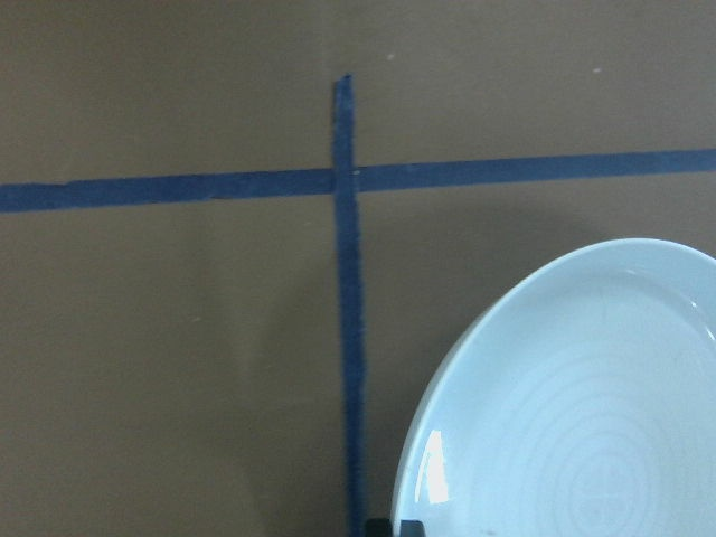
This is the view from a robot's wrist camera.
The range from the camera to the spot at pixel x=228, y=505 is 0.192 m.
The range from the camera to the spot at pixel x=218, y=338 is 0.191 m.
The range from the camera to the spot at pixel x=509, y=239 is 0.215 m.
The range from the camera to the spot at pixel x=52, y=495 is 0.179 m.
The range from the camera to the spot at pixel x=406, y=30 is 0.208 m.
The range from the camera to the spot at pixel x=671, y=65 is 0.232 m.
